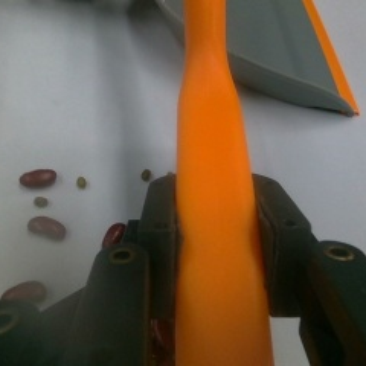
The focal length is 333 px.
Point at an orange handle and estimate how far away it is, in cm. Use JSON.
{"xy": [215, 229], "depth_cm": 8.1}
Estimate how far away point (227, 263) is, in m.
0.077
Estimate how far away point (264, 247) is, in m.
0.081
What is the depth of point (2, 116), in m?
0.173
